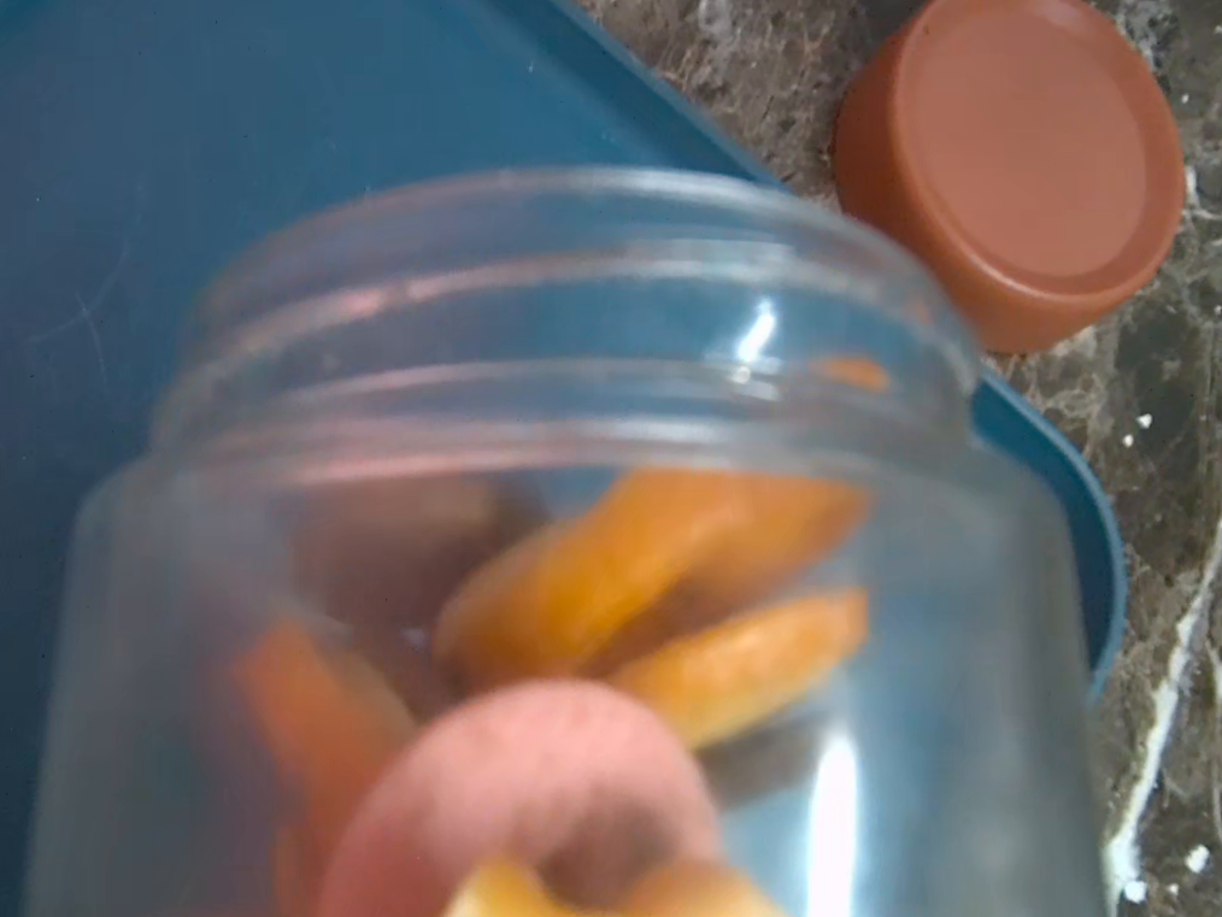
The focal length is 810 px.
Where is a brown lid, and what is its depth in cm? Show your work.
Position in the image: (1005, 136)
Endpoints: (896, 36), (1147, 281)
Size in pixels = sqrt((1147 - 896)**2 + (281 - 36)**2) = 351 px
Real size ~ 8.0 cm
Depth = focal length * real size / size in pixels = 810 * 8.0 / 351 = 18.5 cm
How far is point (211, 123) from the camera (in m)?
0.16
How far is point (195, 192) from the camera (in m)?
0.16
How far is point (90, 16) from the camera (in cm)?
16.1
